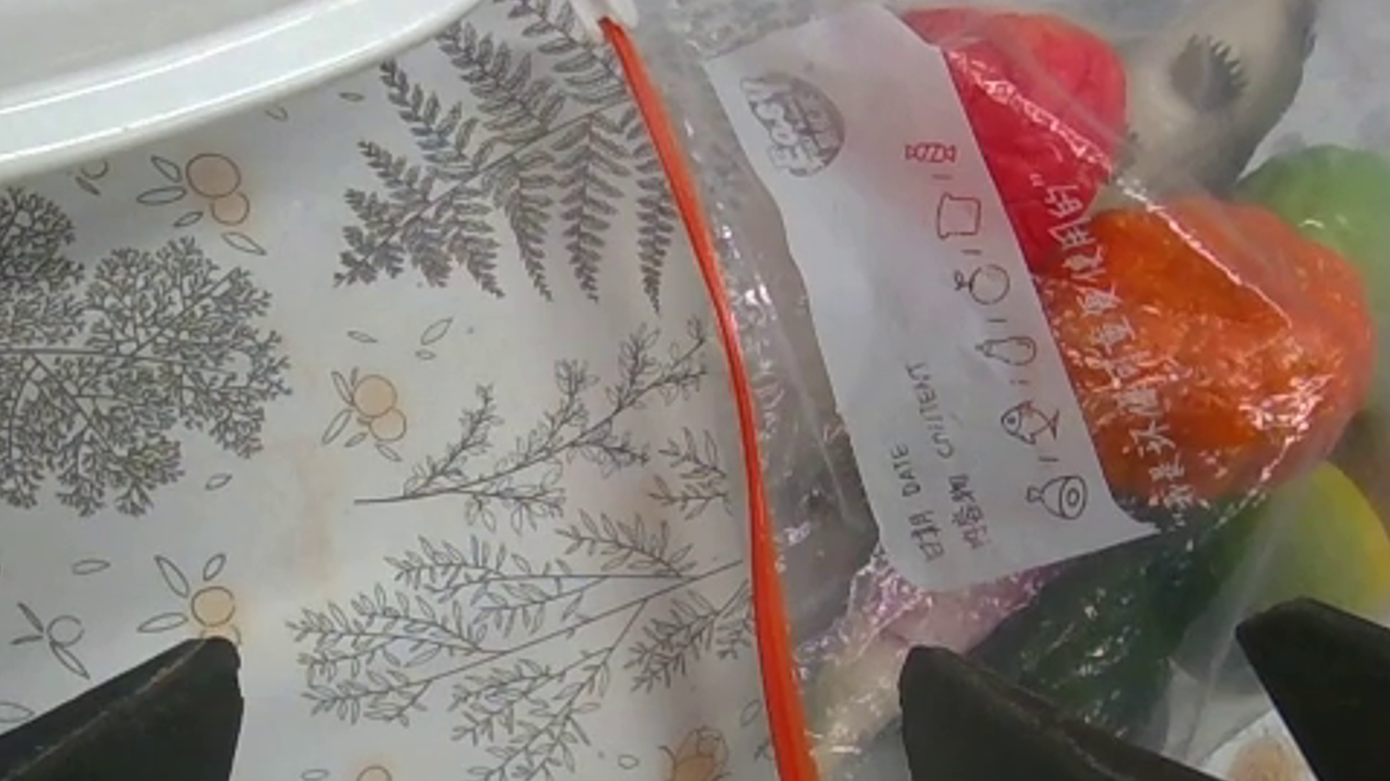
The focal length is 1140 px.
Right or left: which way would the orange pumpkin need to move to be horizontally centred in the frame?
left

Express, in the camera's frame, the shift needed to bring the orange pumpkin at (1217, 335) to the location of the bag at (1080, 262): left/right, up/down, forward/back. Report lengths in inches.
left: 1.1 in / up: 0.7 in / forward: 0.2 in

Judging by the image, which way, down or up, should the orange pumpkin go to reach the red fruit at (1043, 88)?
up

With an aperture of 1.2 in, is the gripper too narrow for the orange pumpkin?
yes

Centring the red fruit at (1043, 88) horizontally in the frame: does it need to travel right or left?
left

